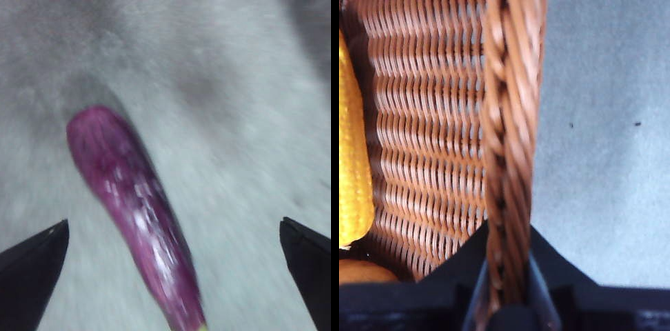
(1) Is the distance from the camera to the surface at <140, 29> greater than the distance to the eggplant seen at <132, 213>?
Solution: yes
(2) Depth reading at the surface at <216, 229> (inches)? Leave out the unit.
Solution: 8.6
(3) Estimate depth: the surface at <28, 285>. Use inches. Leave out the unit.
Solution: 4.0
(4) What's the camera depth reading for the surface at <187, 207> (inches)? Leave out the unit.
Solution: 8.5
(5) i need the depth for the surface at <270, 277>
Use inches. Leave out the unit.
Solution: 8.9
(6) Range to the surface at <53, 102> (inches)? Leave out the unit.
Solution: 8.0
(7) What is the distance between the camera and the surface at <247, 91> (inches)? Leave out the unit.
Solution: 8.6
